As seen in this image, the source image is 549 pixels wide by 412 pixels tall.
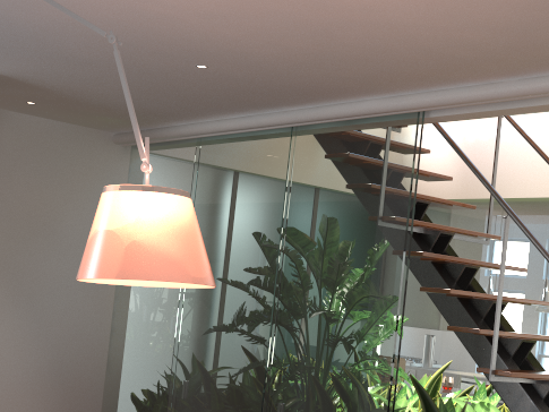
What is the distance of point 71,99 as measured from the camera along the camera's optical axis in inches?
218

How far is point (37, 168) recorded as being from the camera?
6284mm

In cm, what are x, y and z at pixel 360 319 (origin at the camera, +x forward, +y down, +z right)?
(458, 52, 40)

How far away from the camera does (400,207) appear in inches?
176

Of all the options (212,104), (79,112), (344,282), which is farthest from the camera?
(79,112)

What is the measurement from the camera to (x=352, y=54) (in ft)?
12.7

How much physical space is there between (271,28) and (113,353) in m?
3.40

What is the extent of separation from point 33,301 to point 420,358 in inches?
119

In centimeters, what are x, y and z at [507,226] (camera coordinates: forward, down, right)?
(427, 9, 100)

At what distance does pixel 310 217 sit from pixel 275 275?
0.38m

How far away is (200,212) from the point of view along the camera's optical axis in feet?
19.0

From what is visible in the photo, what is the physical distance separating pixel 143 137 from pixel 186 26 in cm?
257

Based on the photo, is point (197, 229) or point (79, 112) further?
point (79, 112)

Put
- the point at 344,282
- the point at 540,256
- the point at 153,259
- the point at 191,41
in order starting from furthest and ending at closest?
the point at 540,256 → the point at 344,282 → the point at 191,41 → the point at 153,259

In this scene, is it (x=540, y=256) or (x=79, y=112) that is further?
(x=540, y=256)

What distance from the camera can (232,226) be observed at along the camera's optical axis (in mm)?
5525

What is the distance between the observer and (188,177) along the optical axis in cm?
604

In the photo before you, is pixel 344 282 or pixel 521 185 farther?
pixel 521 185

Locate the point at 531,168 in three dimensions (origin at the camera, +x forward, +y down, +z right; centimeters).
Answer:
(686, -26, 177)

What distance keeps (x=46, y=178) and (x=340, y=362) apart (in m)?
2.55

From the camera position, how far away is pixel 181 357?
575 centimetres

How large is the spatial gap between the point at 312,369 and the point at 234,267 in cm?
89

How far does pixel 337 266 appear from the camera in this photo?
4.76 meters
